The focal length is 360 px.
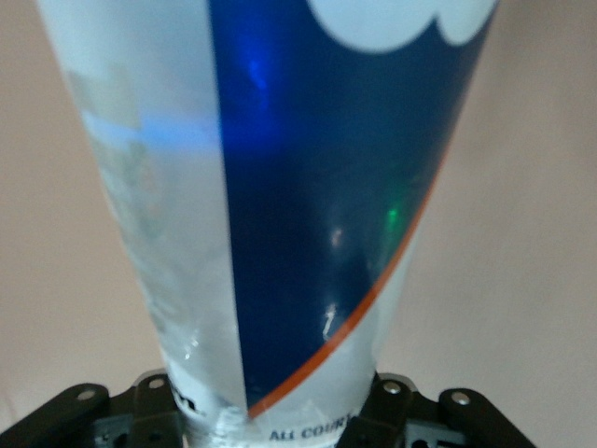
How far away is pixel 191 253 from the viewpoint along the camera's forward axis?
75 millimetres

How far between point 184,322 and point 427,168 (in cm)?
7.2

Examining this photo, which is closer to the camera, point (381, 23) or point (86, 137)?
point (381, 23)

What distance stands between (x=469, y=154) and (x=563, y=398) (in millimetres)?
209

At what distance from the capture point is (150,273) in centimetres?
7.5

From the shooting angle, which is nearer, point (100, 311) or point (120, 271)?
point (120, 271)

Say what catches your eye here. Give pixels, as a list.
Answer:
- clear tube-shaped can (309, 186)

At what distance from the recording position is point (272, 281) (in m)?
0.075

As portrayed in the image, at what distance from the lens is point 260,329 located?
8.2 centimetres

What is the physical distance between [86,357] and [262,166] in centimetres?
37.7

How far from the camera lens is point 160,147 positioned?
62 mm

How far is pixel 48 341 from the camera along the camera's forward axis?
1.135 feet

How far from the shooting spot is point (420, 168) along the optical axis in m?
0.093

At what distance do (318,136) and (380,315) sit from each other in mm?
58

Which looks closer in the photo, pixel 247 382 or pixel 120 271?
pixel 247 382

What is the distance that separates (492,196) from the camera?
0.654ft

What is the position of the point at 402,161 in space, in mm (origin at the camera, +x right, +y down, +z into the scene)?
(24, -16, 86)

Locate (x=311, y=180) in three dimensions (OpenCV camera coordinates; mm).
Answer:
(2, -8, 62)
